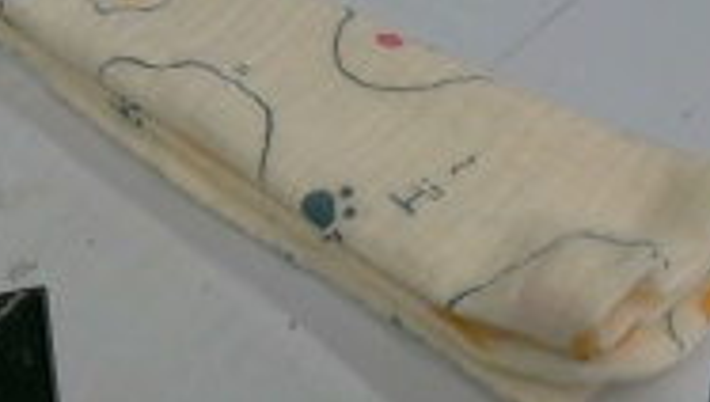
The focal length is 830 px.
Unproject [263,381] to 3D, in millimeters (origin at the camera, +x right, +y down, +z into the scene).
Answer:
(-21, 42, 189)

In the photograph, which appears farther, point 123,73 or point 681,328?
point 123,73

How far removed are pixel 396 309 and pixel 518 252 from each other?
3.3 centimetres

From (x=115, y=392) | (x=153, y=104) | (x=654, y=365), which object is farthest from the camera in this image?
(x=153, y=104)

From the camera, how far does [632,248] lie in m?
0.16

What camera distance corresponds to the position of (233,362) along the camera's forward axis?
19.3 centimetres

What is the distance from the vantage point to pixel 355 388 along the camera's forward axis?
0.604ft

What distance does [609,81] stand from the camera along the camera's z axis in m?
0.24

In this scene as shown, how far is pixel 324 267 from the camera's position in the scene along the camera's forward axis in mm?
203

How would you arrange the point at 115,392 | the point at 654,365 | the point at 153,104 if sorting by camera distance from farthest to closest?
the point at 153,104
the point at 115,392
the point at 654,365

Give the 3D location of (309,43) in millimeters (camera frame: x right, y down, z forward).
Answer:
(-13, -43, 238)

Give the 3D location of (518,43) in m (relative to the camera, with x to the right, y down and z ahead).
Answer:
(0.048, -0.046, 0.259)

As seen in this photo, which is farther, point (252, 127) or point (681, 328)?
point (252, 127)

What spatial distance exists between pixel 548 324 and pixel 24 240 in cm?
15.1

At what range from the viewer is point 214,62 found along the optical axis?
0.24 meters

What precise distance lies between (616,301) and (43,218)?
0.532ft

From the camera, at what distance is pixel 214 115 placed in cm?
21.7

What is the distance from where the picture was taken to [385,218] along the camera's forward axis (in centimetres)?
18.5

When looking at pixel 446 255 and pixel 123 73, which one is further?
pixel 123 73

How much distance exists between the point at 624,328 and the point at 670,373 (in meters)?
0.02

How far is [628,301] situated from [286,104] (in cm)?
10.1

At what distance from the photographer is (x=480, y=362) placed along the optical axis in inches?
6.97

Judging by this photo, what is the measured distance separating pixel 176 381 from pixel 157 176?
0.240 ft
